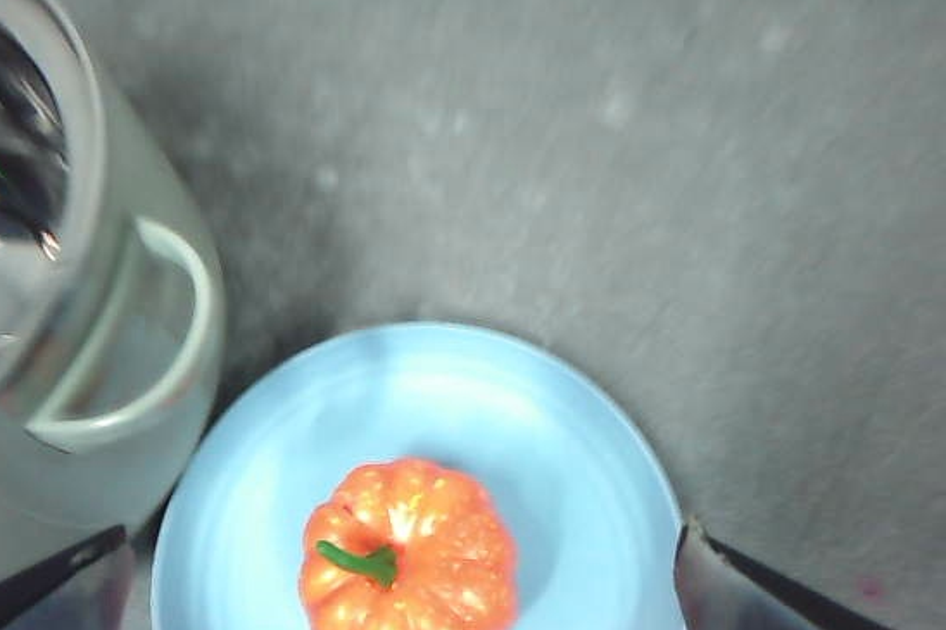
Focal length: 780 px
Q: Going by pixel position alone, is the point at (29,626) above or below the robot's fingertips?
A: below
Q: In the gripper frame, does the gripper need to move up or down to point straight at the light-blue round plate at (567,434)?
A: down
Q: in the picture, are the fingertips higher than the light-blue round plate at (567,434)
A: no
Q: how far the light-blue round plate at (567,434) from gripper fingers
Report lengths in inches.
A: approx 7.9 inches
